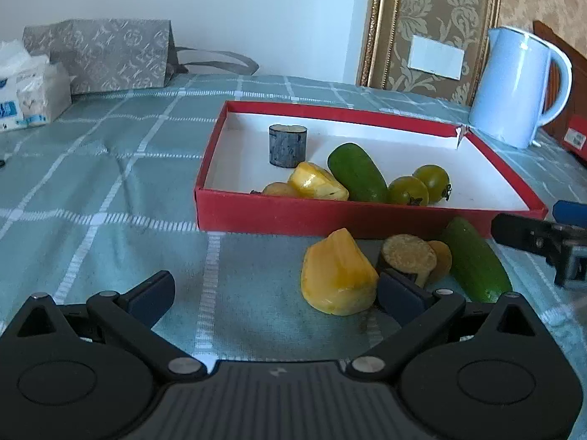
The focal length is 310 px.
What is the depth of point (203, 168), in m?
0.216
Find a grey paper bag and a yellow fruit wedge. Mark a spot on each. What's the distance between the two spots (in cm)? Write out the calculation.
Grey paper bag: at (107, 54), depth ≈ 42.1 cm
Yellow fruit wedge: at (339, 281), depth ≈ 15.4 cm
Offset in the image plane ≈ 41.8 cm
Depth offset = 42.1 - 15.4 = 26.7 cm
Distance = √(offset in the image plane² + depth offset²) = √(41.8² + 26.7²) = 49.6 cm
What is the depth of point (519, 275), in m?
0.192
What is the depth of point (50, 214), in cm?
19.9
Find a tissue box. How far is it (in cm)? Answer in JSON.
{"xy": [34, 96], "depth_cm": 31.2}
